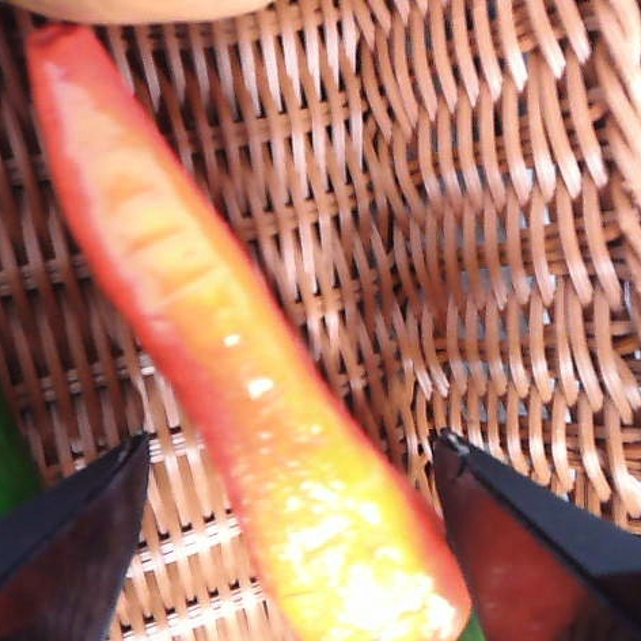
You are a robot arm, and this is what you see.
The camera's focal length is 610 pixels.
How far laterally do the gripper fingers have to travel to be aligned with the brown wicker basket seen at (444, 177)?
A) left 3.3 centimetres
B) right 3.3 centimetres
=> B)
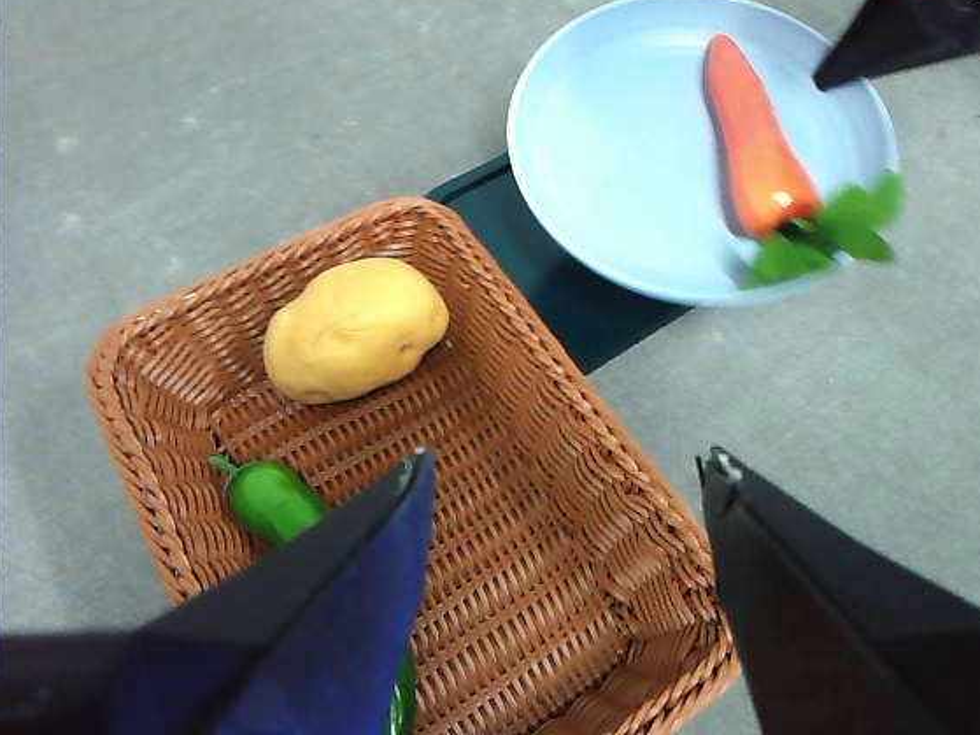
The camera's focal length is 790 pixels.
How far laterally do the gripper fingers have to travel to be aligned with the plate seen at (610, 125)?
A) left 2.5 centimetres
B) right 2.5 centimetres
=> B)
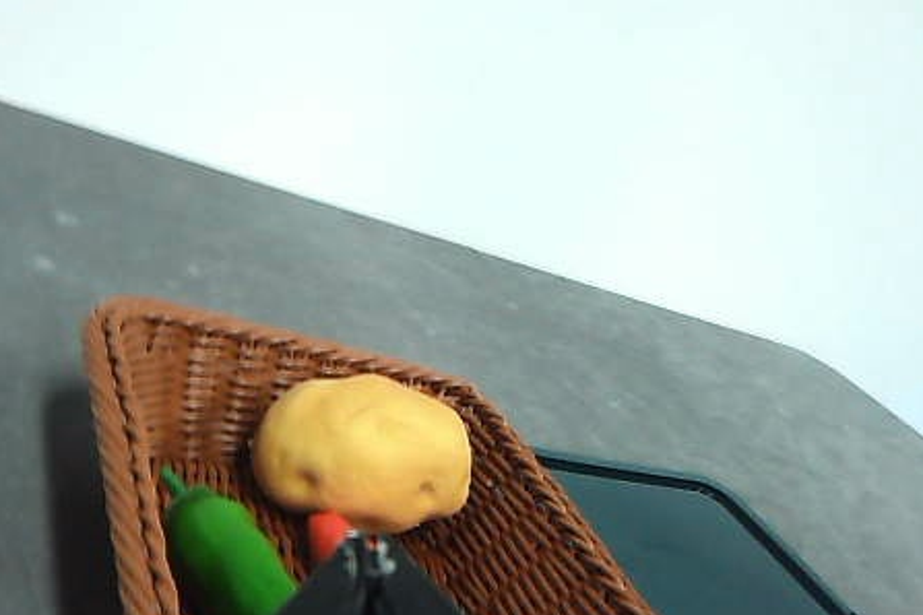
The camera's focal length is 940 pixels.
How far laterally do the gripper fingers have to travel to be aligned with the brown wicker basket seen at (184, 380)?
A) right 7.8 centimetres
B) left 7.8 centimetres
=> B)
